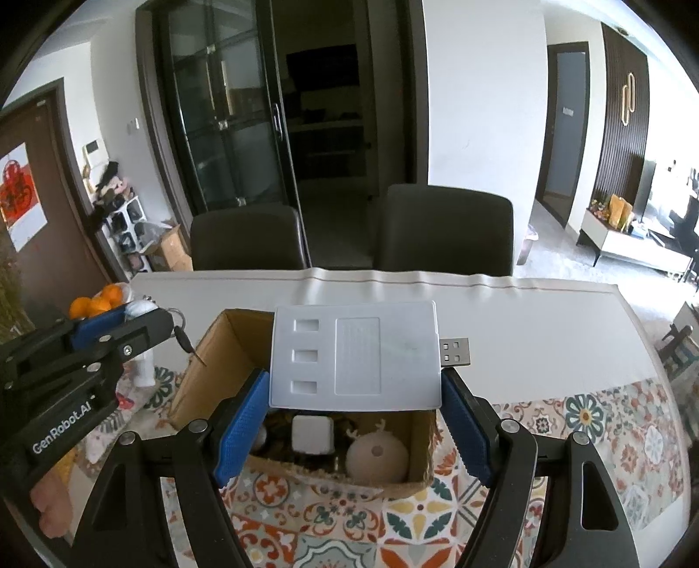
### what is the distance from camera to the spot at pixel (214, 96) minus the distance to the spot at pixel (166, 396)
0.66 meters.

### Estimate how far from the lens the spot at pixel (126, 246) is.
1.40 meters.

### What's the camera depth reading for the spot at pixel (326, 199)?
2.66 meters.

### Depth difference? the spot at pixel (332, 140) vs. the spot at pixel (419, 160).
1.34 meters.

### Distance, the spot at pixel (326, 199) to the spot at pixel (331, 194)?
0.17 meters.

### i need the depth for the spot at pixel (331, 194)
2.78 meters.

### What's the distance between the spot at pixel (419, 160) and the spot at pixel (214, 96)?
1.19 meters.

### From the spot at pixel (166, 396), how far is the spot at pixel (332, 140)?
2.80 meters.

